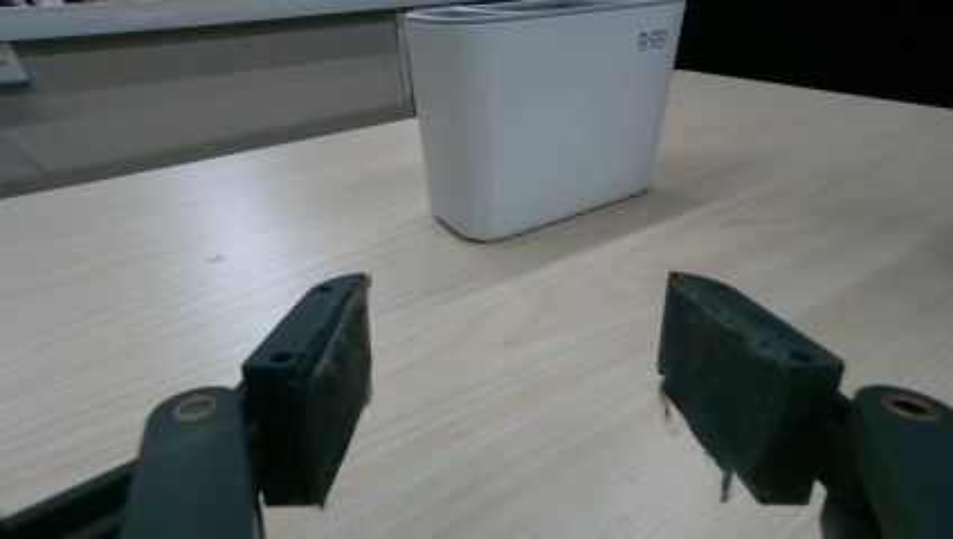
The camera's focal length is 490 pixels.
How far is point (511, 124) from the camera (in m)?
0.235
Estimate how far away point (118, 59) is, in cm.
115.7
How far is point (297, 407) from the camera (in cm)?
6.6
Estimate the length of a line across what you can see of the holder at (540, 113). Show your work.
Real span ≈ 14.3 cm
Edge pixels: (418, 128), (665, 106)
Apparent span = √((665 - 418)² + (128 - 106)²) = 248 px
